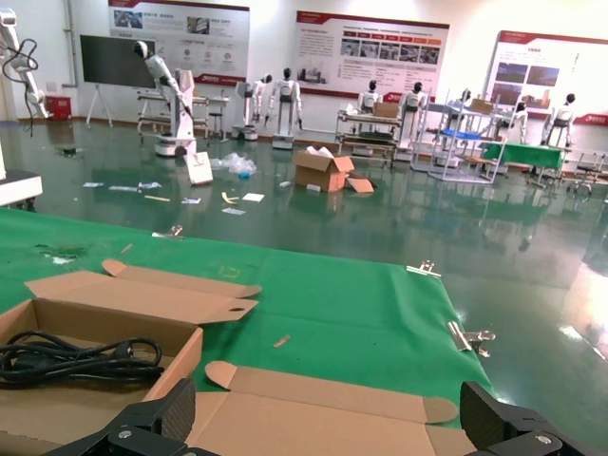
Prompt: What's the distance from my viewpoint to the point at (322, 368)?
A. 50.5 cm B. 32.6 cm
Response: A.

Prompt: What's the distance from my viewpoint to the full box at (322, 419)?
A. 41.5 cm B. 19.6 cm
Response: A.

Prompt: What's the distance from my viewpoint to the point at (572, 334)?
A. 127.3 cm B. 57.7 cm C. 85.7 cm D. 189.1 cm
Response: A.

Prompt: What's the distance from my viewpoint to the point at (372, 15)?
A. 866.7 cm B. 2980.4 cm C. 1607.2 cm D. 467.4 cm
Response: D.

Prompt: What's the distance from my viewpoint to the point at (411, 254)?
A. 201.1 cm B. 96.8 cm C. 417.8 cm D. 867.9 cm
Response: A.

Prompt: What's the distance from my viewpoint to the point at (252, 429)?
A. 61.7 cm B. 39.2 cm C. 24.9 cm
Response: B.

